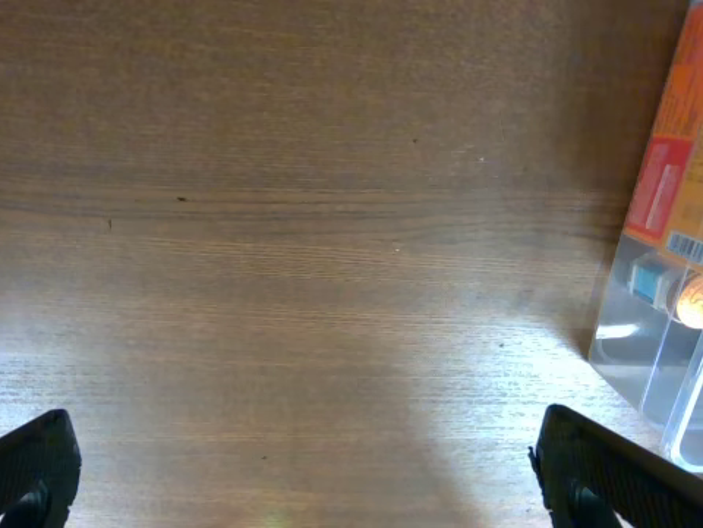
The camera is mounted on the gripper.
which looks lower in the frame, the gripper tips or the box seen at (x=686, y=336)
the gripper tips
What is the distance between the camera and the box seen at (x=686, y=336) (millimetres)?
284
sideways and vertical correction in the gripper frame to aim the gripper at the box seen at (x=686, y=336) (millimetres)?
226 to the right and 92 down
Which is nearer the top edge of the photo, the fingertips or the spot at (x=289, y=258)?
the spot at (x=289, y=258)
